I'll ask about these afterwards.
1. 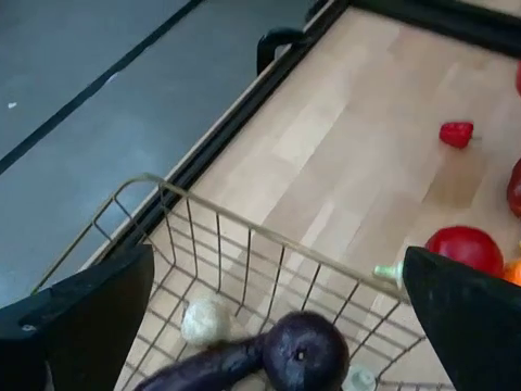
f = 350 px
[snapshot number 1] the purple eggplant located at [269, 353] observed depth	273 mm.
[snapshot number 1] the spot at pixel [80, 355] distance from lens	66 mm.
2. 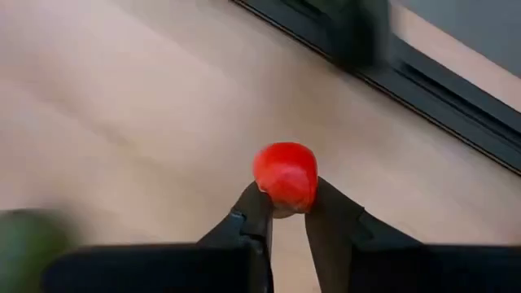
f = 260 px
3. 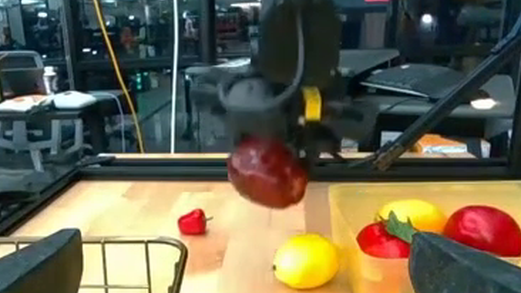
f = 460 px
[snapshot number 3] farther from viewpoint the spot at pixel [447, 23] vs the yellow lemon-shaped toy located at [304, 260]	The spot at pixel [447, 23].
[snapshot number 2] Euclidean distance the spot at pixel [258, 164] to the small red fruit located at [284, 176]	13 mm.
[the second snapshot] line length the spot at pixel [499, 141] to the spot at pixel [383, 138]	51 mm.
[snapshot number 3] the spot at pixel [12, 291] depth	68 mm.
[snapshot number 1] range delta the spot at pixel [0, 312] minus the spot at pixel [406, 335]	-277 mm.
